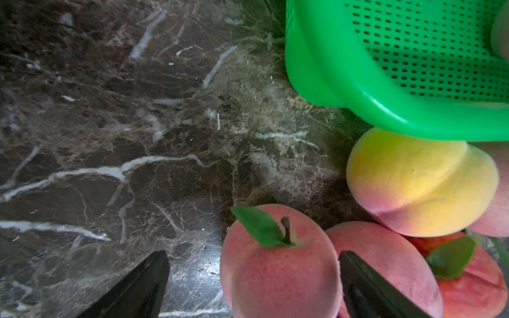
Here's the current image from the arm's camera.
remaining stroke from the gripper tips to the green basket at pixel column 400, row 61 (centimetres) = 13.1
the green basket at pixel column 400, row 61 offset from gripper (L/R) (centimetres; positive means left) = -14.2
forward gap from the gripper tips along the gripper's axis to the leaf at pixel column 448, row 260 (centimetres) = 2.3
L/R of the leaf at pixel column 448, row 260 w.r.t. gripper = right
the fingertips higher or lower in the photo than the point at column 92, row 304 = higher
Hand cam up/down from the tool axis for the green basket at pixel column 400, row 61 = up
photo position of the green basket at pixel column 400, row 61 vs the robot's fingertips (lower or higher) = higher
